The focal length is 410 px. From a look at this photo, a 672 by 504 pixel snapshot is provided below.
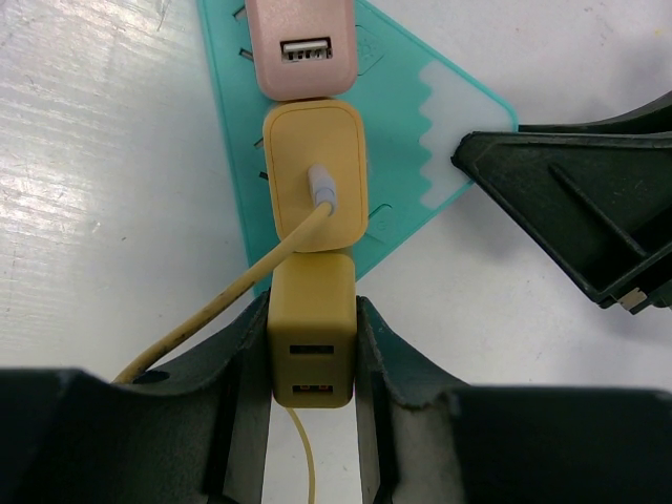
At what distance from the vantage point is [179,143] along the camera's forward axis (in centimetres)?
16.9

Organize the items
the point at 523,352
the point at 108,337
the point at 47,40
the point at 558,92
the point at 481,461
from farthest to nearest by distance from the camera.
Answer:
the point at 523,352 → the point at 558,92 → the point at 108,337 → the point at 47,40 → the point at 481,461

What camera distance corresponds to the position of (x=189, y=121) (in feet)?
0.55

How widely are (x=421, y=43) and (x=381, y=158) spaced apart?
0.138 feet

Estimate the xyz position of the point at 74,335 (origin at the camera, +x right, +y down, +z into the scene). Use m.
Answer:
(-0.115, 0.036, 0.179)

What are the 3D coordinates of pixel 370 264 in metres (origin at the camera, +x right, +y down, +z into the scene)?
(0.015, 0.004, 0.177)

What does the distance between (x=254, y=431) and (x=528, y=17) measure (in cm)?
23.1

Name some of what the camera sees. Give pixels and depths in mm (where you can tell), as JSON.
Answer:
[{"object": "teal block", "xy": [420, 95], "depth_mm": 152}, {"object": "pink block", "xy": [299, 47], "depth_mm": 101}, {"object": "pale-yellow cable", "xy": [211, 309]}, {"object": "white connector", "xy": [322, 189], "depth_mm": 111}, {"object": "mustard block", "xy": [312, 340], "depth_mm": 117}]

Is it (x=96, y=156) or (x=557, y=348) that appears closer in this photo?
(x=96, y=156)

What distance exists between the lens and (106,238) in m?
0.17

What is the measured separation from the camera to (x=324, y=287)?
12.5 centimetres

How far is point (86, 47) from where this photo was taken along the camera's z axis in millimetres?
147

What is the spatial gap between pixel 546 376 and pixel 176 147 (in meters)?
0.32

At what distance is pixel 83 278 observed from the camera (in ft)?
0.57

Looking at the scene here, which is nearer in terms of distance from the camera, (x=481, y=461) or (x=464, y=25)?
(x=481, y=461)

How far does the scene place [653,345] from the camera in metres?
0.37

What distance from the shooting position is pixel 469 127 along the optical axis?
0.529 ft

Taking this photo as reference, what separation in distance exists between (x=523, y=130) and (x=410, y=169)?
67 millimetres
